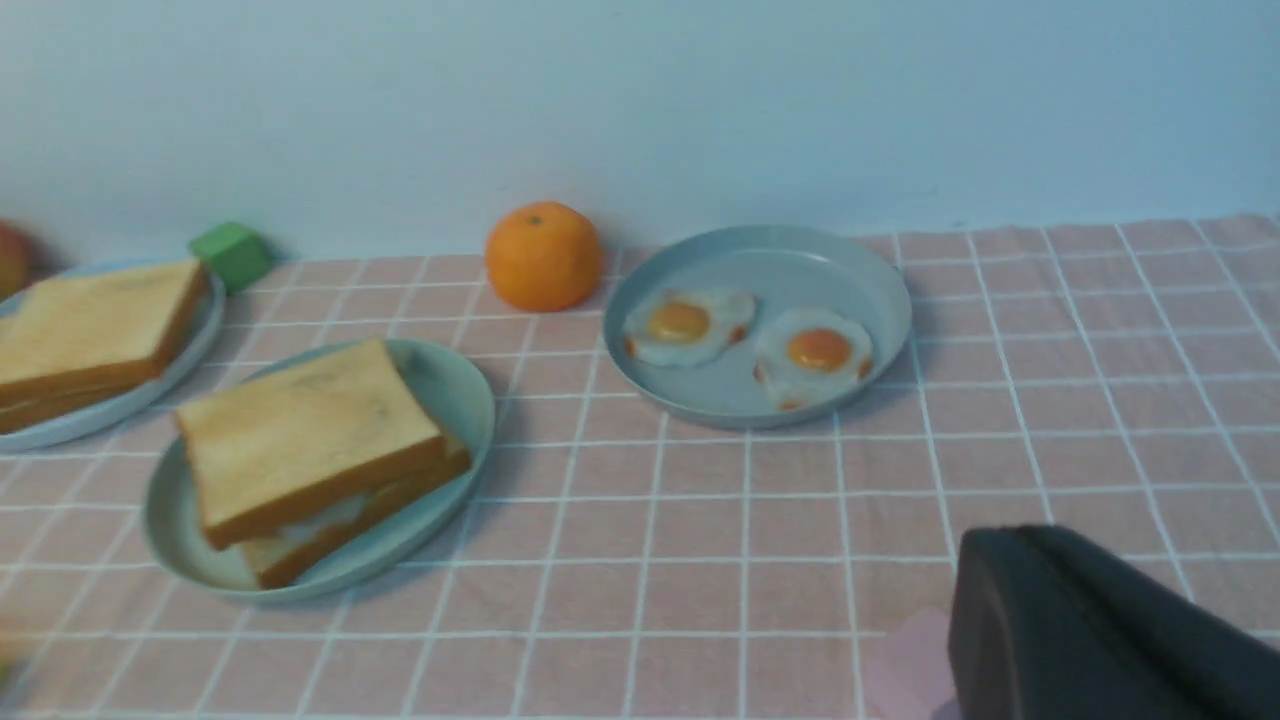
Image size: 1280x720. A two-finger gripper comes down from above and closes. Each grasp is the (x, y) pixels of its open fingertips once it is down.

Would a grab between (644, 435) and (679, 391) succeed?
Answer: Yes

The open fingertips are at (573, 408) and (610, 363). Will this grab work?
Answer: No

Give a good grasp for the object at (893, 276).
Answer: [[579, 376], [657, 343]]

